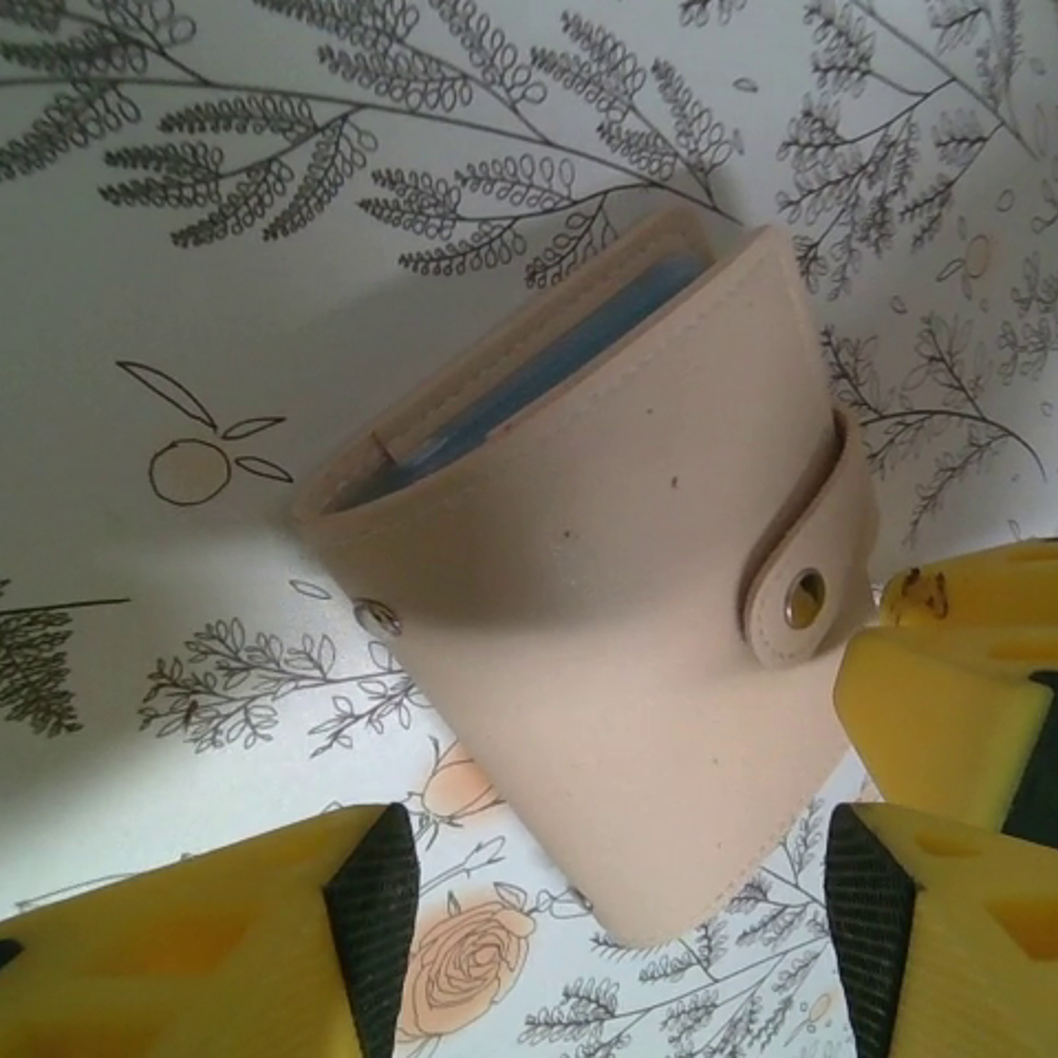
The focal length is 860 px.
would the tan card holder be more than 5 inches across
No
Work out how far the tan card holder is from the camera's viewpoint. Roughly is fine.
Maybe 4 inches.
